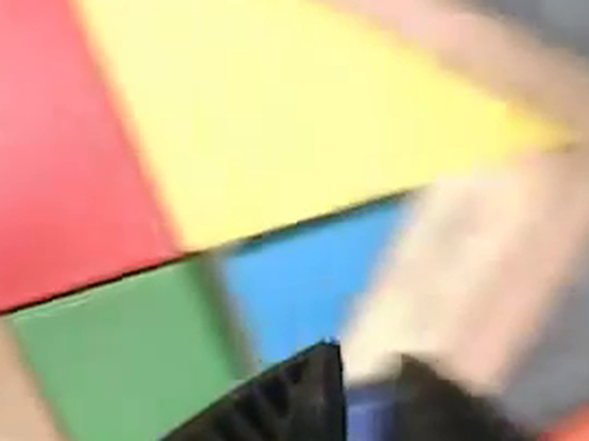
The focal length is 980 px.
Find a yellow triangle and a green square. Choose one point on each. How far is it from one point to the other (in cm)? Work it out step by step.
Yellow triangle: pixel (278, 112), depth ~ 16.7 cm
Green square: pixel (127, 354), depth ~ 18.2 cm
Offset in the image plane ~ 5.2 cm
Depth offset = 18.2 - 16.7 = 1.5 cm
Total distance = sqrt(offset in the image plane**2 + depth offset**2) = sqrt(5.2**2 + 1.5**2) = 5.4 cm
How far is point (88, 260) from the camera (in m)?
0.18
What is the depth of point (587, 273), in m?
0.18
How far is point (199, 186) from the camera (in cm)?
17.1
